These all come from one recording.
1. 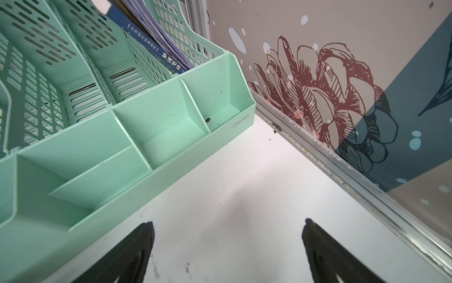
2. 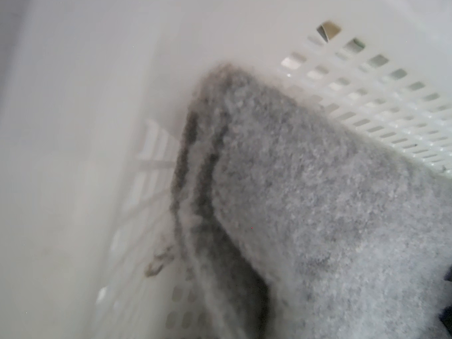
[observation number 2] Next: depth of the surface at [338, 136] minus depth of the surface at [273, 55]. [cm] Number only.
2.3

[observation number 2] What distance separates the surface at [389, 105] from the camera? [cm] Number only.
8.2

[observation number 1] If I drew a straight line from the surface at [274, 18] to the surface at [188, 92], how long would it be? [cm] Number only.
20.6

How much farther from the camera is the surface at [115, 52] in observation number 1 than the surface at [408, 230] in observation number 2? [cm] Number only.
23.1

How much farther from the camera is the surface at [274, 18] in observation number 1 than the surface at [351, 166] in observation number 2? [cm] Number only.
17.5

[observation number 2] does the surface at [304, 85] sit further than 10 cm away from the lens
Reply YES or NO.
NO

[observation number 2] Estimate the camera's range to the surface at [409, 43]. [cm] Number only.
5.8

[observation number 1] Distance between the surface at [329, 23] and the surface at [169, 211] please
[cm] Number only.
31.0

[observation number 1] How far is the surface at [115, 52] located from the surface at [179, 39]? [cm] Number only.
16.5

